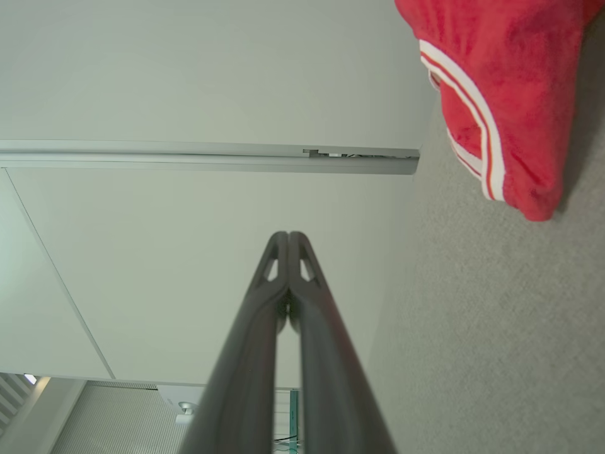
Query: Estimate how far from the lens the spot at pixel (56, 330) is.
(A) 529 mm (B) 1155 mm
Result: B
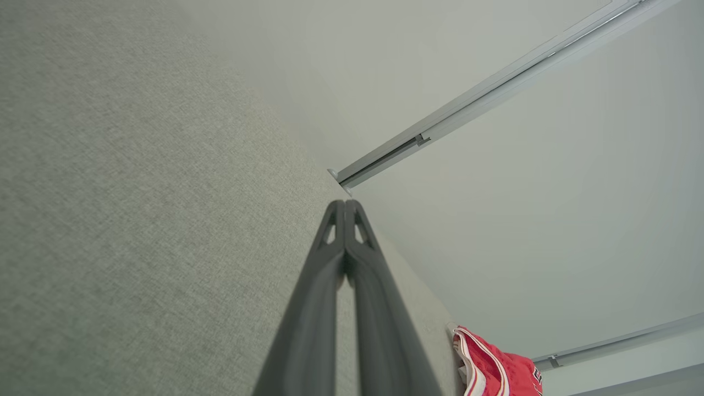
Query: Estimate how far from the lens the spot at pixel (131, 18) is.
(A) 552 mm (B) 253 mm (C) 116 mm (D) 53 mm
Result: B
